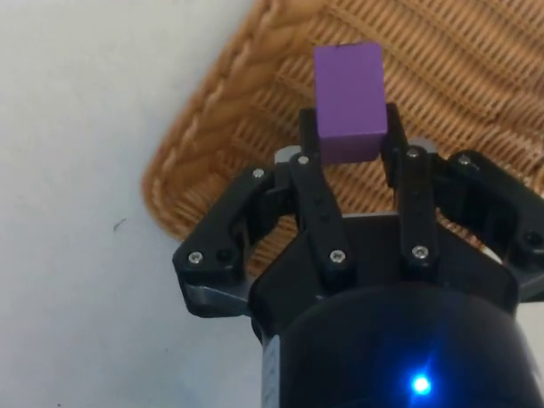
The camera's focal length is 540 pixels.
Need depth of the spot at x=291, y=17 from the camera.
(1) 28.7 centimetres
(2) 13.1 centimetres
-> 1
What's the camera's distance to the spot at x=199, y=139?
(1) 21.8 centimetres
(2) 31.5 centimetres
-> 2
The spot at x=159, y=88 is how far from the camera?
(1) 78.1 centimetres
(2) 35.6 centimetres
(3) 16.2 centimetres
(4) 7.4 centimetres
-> 2
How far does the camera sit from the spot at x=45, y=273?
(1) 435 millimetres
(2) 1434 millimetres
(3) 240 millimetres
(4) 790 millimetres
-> 1
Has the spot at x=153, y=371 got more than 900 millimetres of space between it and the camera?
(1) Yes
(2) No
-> 2
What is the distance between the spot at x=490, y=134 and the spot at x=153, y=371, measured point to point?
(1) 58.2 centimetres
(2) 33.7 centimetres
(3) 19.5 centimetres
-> 2
